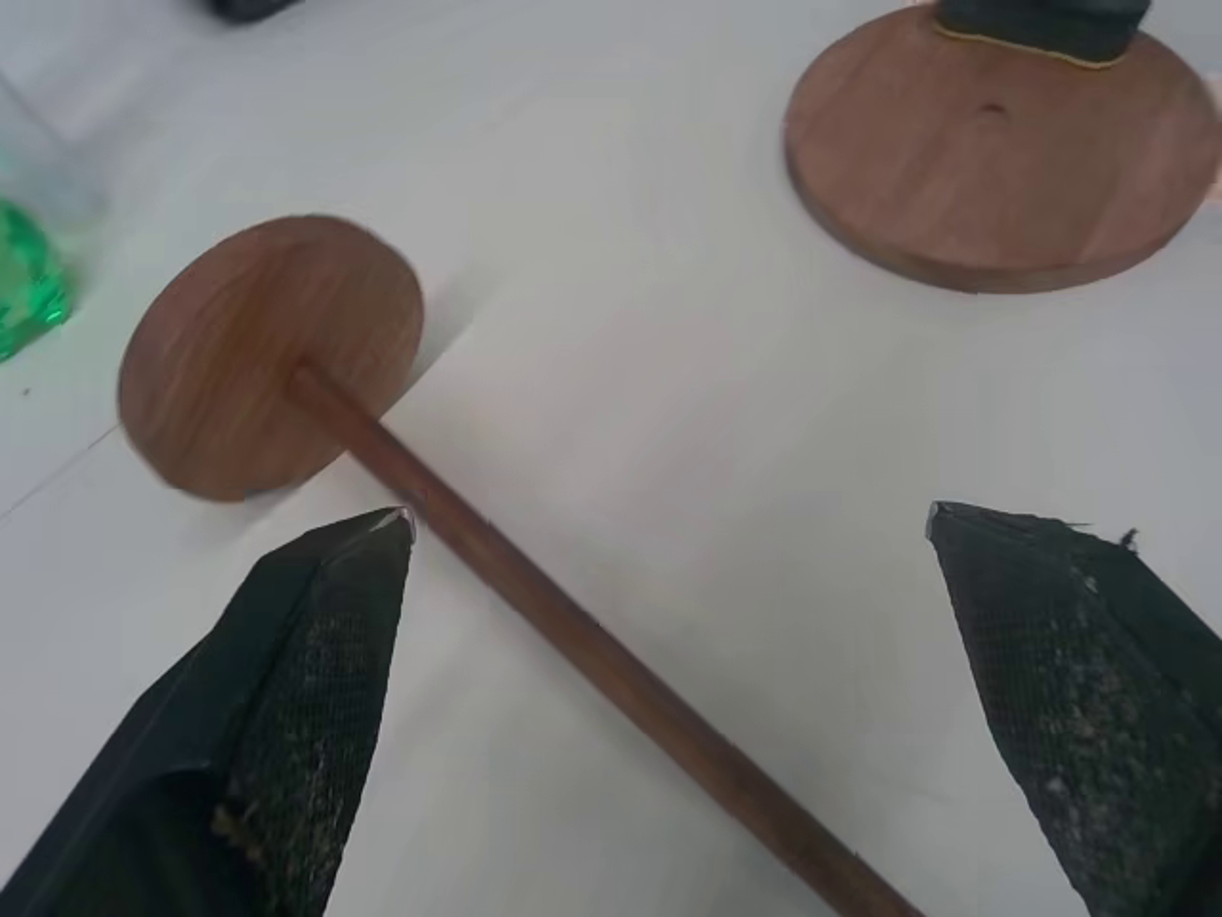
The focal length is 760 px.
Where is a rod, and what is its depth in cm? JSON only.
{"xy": [732, 778], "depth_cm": 16.1}
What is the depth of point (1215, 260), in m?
0.239
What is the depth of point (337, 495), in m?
0.245
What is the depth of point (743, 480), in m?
0.224
